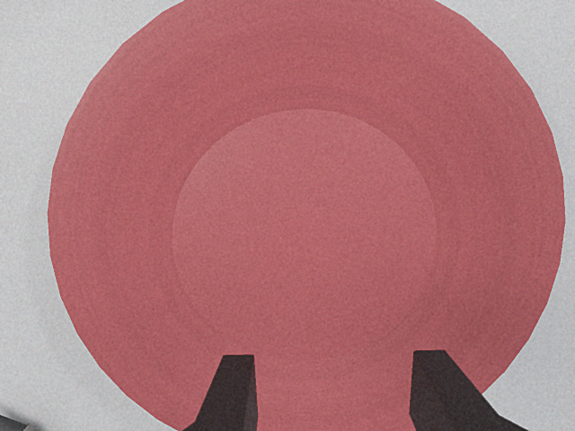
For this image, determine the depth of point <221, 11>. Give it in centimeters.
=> 13.8 cm.
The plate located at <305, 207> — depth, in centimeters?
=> 17.4 cm.
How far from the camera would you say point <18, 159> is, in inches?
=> 6.8 in.
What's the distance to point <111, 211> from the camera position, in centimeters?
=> 16.4 cm.
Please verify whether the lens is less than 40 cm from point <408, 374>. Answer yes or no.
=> Yes.
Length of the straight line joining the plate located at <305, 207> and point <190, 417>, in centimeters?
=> 12.9 cm.
